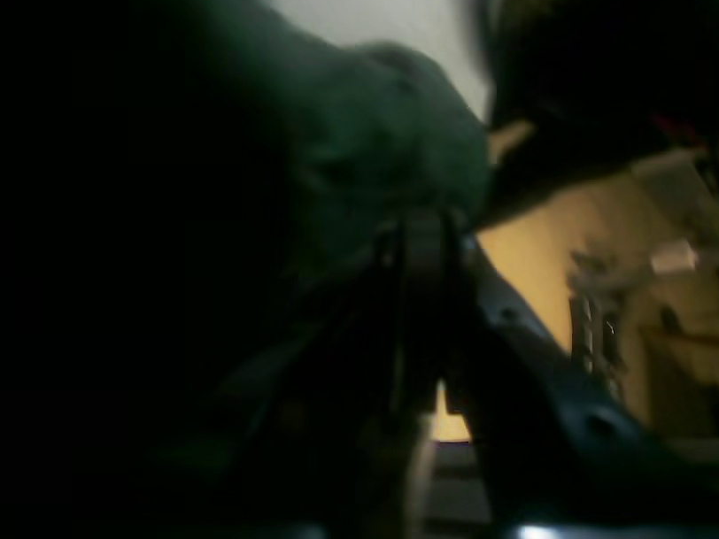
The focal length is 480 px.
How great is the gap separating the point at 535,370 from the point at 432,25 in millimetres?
277

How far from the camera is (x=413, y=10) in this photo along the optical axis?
0.924 ft

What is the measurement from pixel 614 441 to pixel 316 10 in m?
0.234

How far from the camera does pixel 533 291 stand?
1791mm

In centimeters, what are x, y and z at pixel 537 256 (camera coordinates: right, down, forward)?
(71.9, -5.3, 187.3)

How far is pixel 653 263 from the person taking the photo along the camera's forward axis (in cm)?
183.1

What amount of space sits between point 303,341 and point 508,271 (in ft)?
5.666

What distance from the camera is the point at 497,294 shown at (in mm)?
87

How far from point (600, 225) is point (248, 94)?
2.543 m

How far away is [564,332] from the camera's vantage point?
1883 mm

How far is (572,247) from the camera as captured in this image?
6.841 feet

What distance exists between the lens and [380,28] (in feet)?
0.850

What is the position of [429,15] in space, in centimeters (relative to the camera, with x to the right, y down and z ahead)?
(4.4, -15.7, 29.2)

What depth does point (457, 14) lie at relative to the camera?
0.311 meters

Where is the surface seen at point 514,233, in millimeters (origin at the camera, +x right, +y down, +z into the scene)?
(603, -140, 1804)

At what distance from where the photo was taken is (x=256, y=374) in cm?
7.5

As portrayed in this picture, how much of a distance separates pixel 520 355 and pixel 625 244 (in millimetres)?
2826
